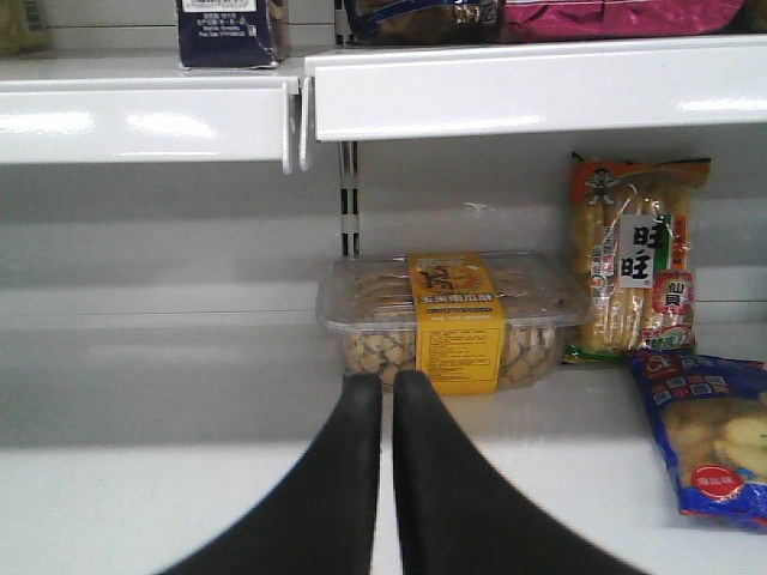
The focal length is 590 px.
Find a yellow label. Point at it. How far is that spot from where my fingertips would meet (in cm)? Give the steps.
Where the fingertips would meet: at (384, 416), depth ≈ 12.0 cm
Yellow label: at (459, 312), depth ≈ 50.3 cm
Ahead = object depth - fingertip depth = 50.3 - 12.0 = 38.3 cm
Right of the fingertips ≈ 6.4 cm
Down from the fingertips ≈ 0.7 cm
Straight-line distance = √(ahead² + right² + down²) = √(38.3² + 6.4² + 0.7²) = 38.8 cm
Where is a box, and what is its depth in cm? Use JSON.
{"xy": [222, 32], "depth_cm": 27.3}
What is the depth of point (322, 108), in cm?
23.1
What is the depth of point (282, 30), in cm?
31.2
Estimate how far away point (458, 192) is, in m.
0.626
